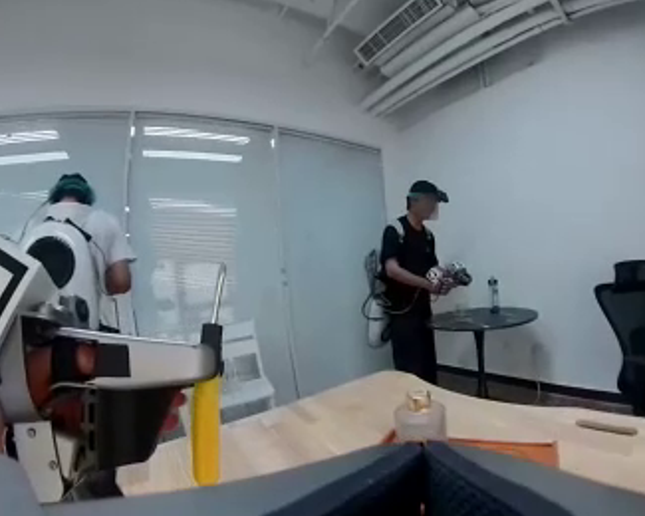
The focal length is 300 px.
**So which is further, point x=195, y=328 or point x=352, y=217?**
point x=352, y=217

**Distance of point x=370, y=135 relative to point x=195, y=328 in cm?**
225

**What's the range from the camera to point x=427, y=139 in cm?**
266

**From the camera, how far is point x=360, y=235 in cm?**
273

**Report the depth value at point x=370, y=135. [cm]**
287

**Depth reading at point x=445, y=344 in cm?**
249

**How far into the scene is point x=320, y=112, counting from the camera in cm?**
266

